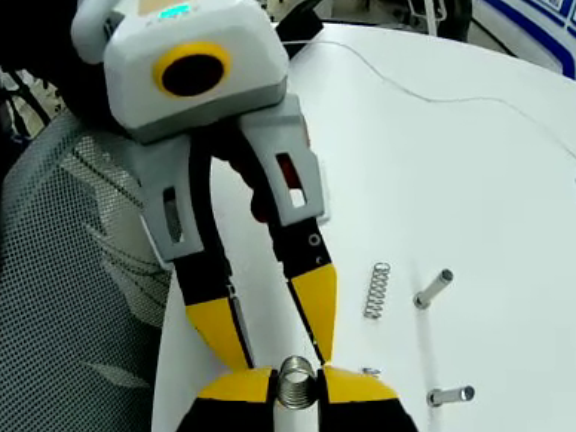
- Which is the more distant of the surface at (109, 288) and the surface at (135, 14)?
- Probably the surface at (109, 288).
- Does the surface at (309, 69) lie farther from the camera than the surface at (437, 115)?
- yes
- Which object lies further away from the lens, the surface at (266, 259) or the surface at (248, 72)?
- The surface at (266, 259), it's more distant.
- From where this photo was taken, how far away is the small coil spring at pixel (293, 380), in inches?
- It's roughly 4.3 in from the lens.
- Say how far the small coil spring at pixel (293, 380) is from the surface at (135, 14). [inches]
- approx 5.8 in
